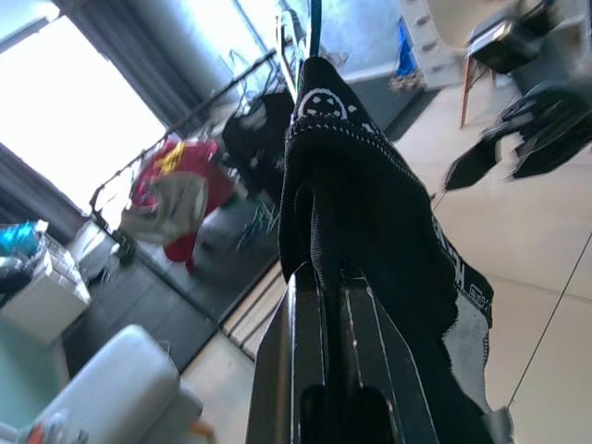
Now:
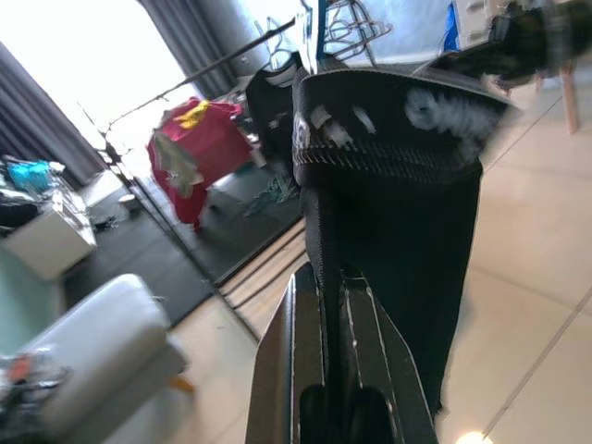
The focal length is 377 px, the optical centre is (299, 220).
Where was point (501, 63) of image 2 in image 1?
moved
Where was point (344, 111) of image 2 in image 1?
moved
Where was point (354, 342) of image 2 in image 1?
on the gripper
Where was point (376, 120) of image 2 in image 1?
moved
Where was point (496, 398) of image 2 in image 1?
[501, 395]
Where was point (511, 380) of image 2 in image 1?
[512, 375]
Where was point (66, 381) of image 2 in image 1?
out of view
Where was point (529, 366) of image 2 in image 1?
[527, 359]
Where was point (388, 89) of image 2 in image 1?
moved
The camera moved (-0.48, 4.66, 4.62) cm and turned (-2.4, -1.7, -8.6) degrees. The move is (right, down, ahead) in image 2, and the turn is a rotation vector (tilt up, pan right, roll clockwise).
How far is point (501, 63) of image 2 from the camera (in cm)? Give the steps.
Match in image 1: it moved, so can't triangulate
Estimated depth ≈ 34.2 cm
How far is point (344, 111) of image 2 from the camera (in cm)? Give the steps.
Match in image 1: it moved, so can't triangulate
Estimated depth ≈ 10.2 cm
